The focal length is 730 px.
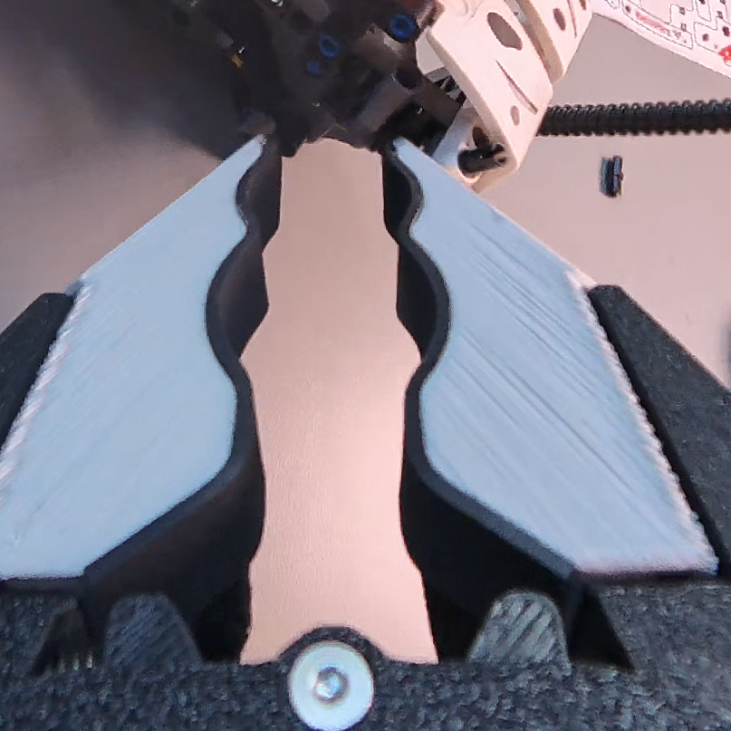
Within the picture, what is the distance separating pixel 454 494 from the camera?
0.243 ft

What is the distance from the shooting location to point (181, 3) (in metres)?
0.147

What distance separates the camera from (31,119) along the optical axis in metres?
0.153

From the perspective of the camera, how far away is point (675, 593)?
0.068 metres

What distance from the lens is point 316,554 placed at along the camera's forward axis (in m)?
0.181

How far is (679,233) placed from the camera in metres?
0.285

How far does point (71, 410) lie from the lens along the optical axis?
0.079 meters
